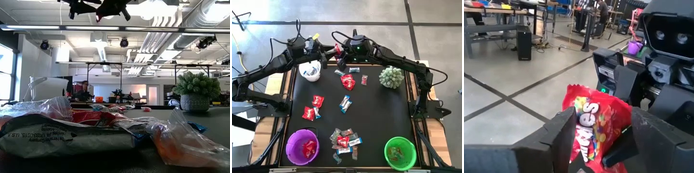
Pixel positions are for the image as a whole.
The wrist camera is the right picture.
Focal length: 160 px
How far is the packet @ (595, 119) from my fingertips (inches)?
Roughly 0.3 in.
